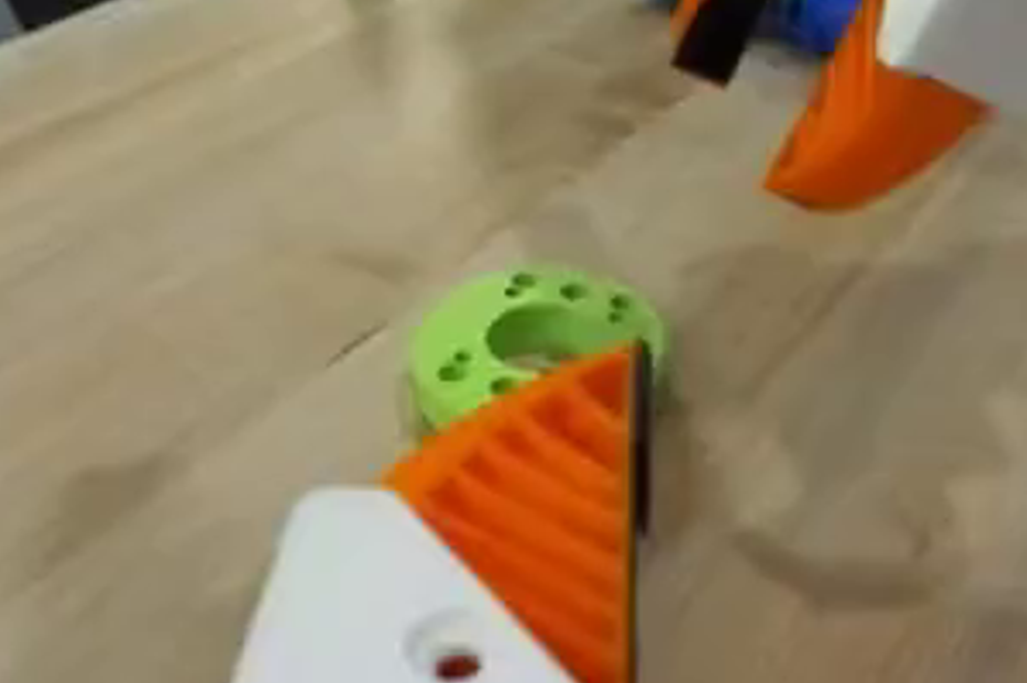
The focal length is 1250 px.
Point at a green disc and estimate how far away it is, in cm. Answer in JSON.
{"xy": [527, 317], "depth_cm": 44.4}
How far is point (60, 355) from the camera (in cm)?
44.4
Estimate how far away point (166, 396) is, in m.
0.428
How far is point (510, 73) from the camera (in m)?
0.631
